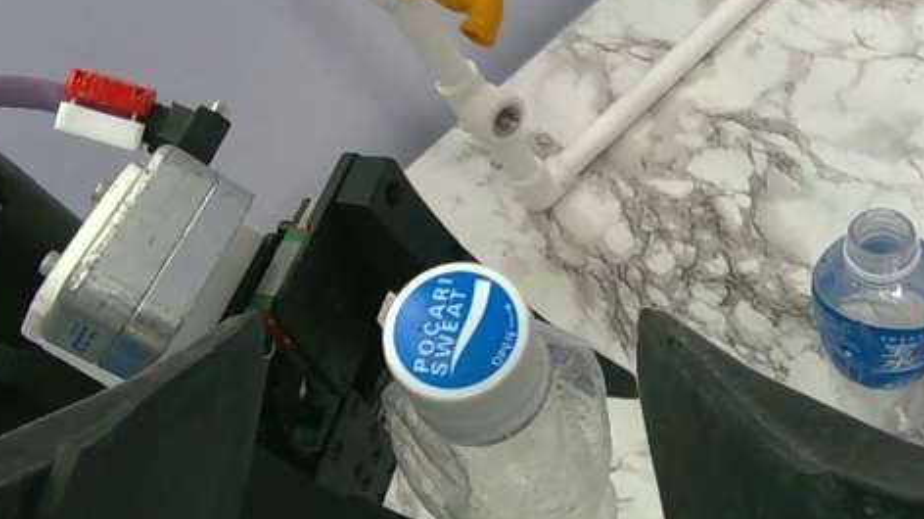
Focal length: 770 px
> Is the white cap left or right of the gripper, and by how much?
It comes to 0.3 cm to the right.
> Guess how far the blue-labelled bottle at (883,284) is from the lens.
Roughly 33.9 cm from the viewpoint.
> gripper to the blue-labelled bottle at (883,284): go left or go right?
From what I can see, right.
